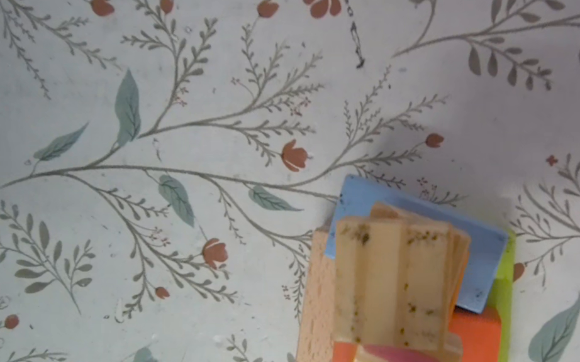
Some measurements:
Relative to point (392,342), how far back does point (12,257) sit? Report lengths in m. Just the number.
0.13
What's the depth to point (516,349)? Report lengths in m. Just the number.
0.16
Quick one: depth of point (524,356)? Report lengths in m. Just the number.
0.15
